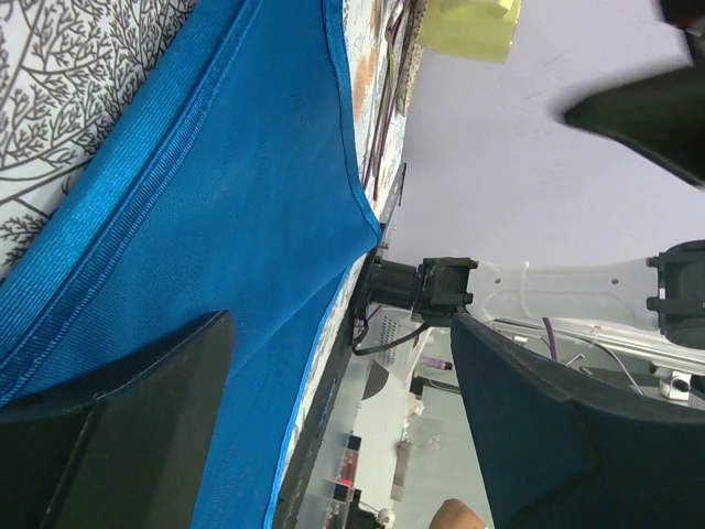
Can you tell how far pixel (x=304, y=435) is from the camera in cm? Number only.
38.0

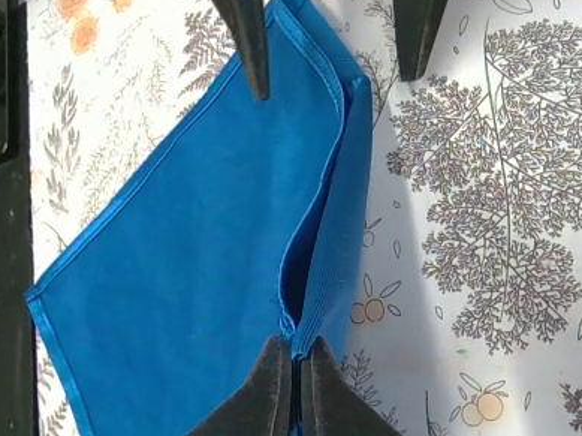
Can you tell how far pixel (x=178, y=30) is from the camera in cm? Number only.
35.8

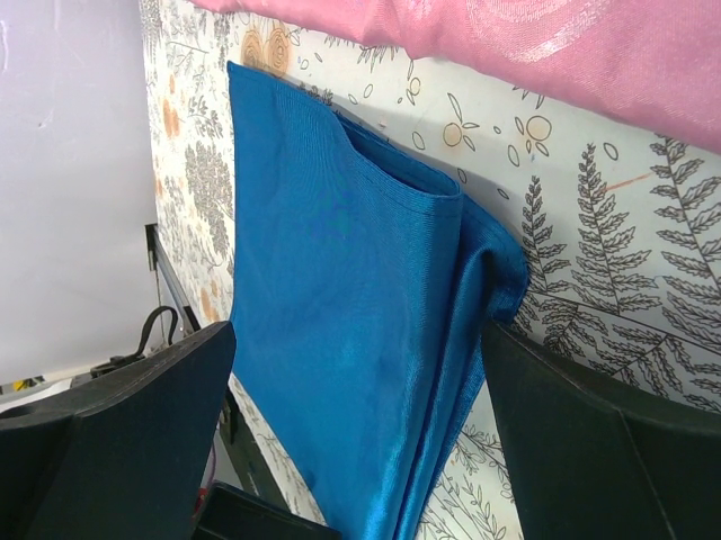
Can you tell how far pixel (x=45, y=57) is from the camera in cm? Number only.
54.4

